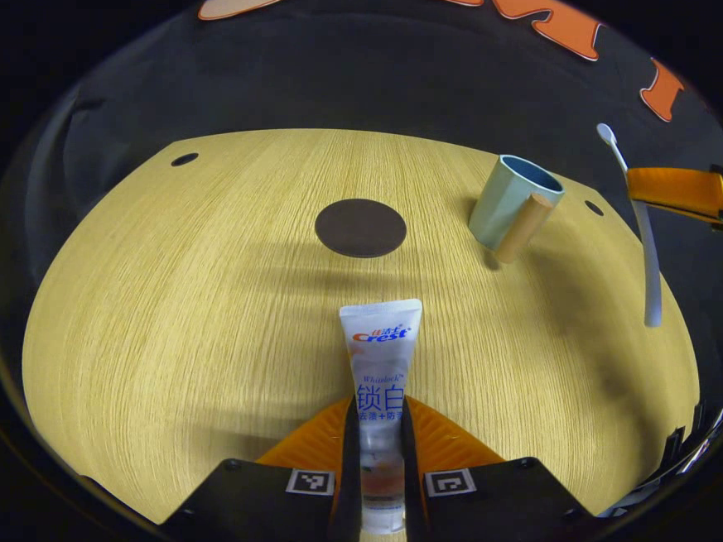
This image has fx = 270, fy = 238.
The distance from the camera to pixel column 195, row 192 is 11 in.
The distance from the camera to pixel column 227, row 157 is 14 in.
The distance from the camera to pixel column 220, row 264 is 8 in.
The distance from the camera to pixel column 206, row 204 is 10 in.
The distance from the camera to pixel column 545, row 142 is 15 in.
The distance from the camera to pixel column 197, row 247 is 9 in.
